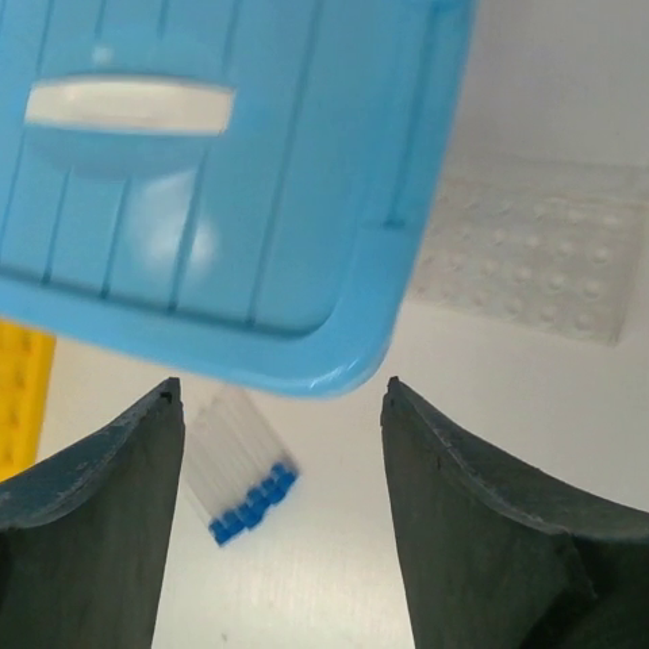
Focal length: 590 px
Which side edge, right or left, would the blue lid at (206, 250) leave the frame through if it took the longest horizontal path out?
Right
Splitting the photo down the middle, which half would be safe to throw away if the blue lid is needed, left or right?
Right
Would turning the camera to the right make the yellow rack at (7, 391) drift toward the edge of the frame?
Yes
